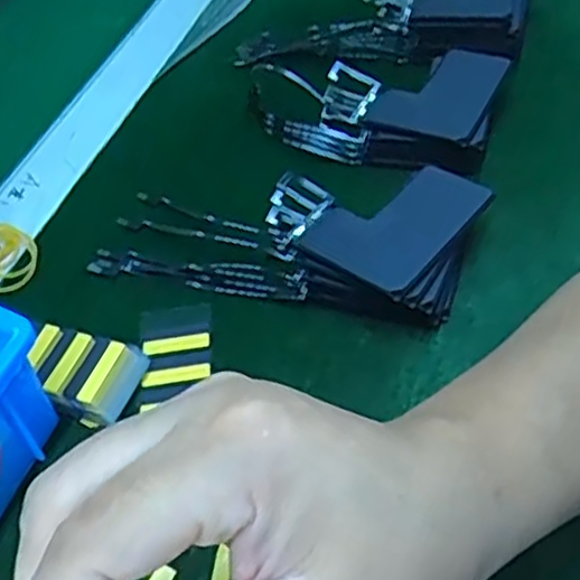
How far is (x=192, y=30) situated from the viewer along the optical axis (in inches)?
21.07

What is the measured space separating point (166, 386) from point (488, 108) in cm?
23.1

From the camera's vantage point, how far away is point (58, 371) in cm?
33.8

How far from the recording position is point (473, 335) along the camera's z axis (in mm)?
338

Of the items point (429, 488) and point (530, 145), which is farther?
point (530, 145)

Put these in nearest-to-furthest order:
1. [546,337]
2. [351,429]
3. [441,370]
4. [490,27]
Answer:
1. [351,429]
2. [546,337]
3. [441,370]
4. [490,27]

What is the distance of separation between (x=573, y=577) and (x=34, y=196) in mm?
325

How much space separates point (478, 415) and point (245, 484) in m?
0.079

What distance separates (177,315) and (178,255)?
0.034 metres

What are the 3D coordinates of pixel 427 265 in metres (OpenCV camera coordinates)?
(0.059, -0.010, 0.333)

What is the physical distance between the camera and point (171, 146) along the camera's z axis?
462mm

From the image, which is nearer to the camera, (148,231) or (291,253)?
(291,253)

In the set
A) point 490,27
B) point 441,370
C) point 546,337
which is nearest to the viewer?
point 546,337

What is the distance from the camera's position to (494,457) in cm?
19.7

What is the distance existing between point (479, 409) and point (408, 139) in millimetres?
216

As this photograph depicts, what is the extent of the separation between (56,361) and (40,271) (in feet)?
0.227

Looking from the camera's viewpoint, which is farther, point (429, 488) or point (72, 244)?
point (72, 244)

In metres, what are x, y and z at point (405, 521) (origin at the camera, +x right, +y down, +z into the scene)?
(0.025, 0.050, 0.171)

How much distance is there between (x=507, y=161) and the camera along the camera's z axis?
1.336ft

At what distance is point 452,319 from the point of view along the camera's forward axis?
344mm

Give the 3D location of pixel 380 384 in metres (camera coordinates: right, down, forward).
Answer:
(0.038, 0.039, 0.326)

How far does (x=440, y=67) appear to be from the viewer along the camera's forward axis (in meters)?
0.441

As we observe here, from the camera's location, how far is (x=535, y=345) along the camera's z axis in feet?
0.792
